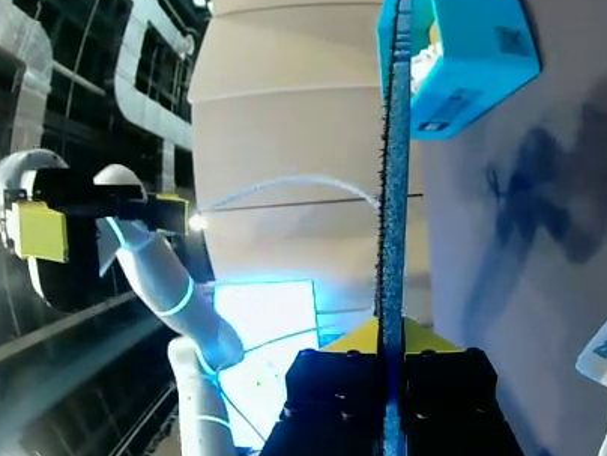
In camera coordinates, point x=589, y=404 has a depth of 0.216 metres.
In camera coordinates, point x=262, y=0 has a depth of 1.790 metres.
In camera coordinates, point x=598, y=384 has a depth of 0.207 metres.
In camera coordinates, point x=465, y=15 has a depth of 0.278 metres.
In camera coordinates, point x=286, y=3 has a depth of 1.804 metres.
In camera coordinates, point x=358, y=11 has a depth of 1.759 metres.
